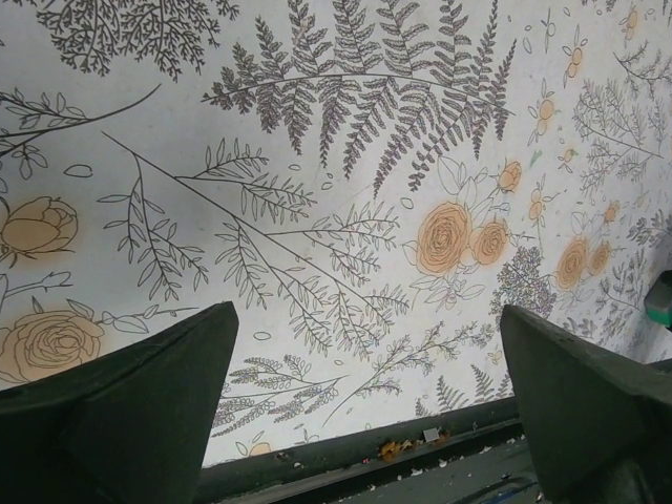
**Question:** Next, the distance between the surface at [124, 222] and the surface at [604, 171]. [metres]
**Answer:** Approximately 0.306 metres.

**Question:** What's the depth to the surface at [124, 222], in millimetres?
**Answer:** 151 millimetres or so.

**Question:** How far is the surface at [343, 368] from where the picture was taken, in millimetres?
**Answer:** Around 226 millimetres.

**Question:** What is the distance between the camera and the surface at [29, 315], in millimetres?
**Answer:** I'd say 145 millimetres.

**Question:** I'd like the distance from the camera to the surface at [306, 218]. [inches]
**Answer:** 7.4 inches.

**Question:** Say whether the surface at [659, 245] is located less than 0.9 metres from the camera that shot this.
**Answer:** Yes

